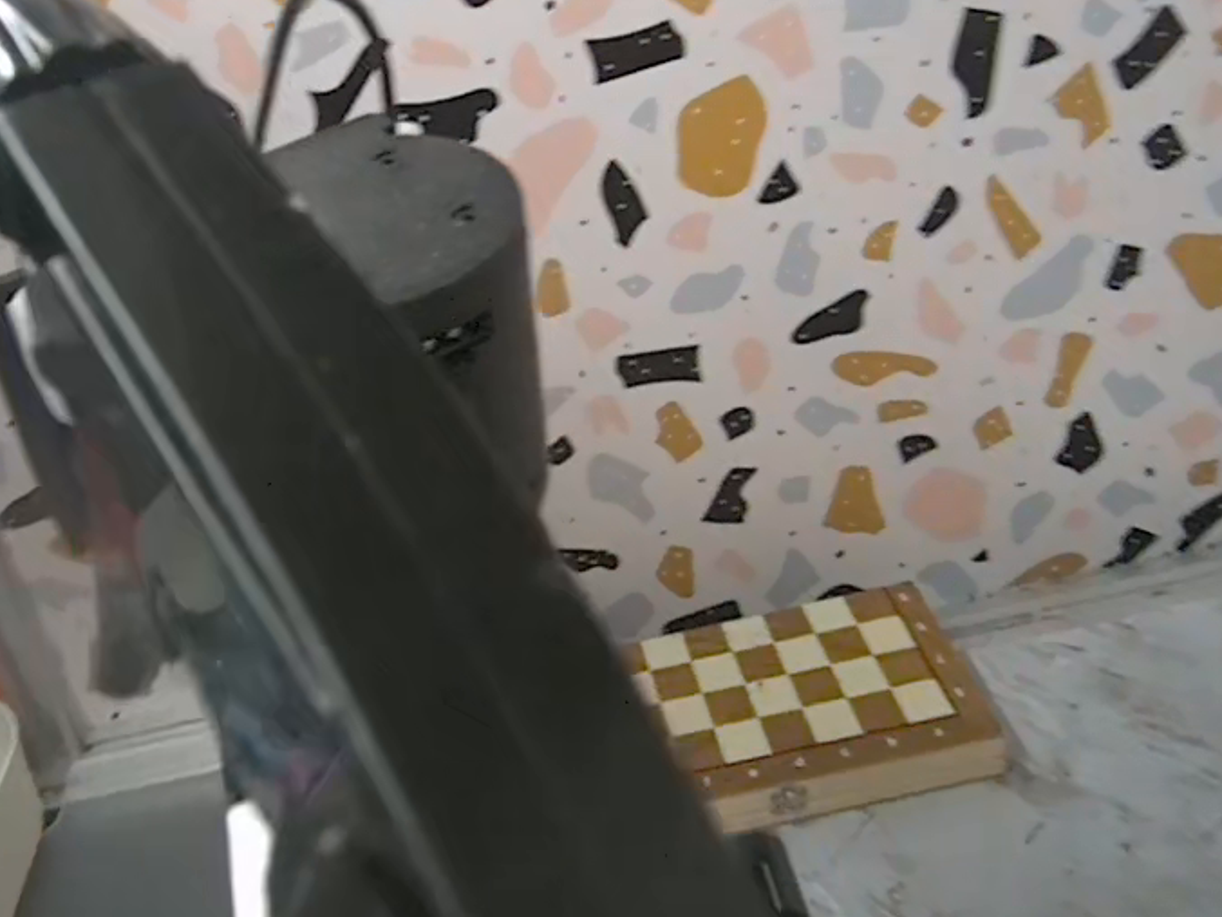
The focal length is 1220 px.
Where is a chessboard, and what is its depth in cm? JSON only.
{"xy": [823, 708], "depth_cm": 68.2}
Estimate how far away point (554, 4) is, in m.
0.650
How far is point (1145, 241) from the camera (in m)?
0.736
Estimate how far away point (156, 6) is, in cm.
62.9
